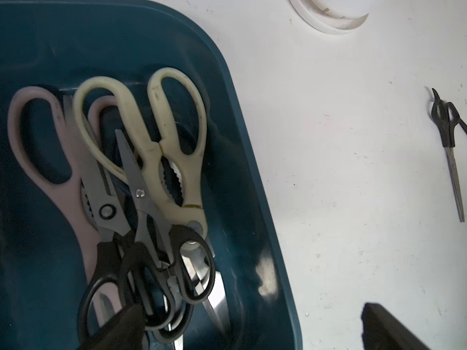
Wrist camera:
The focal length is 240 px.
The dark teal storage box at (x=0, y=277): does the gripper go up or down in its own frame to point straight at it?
down
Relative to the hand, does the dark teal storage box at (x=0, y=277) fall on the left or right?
left
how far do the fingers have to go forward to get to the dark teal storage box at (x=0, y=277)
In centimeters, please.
roughly 4 centimeters
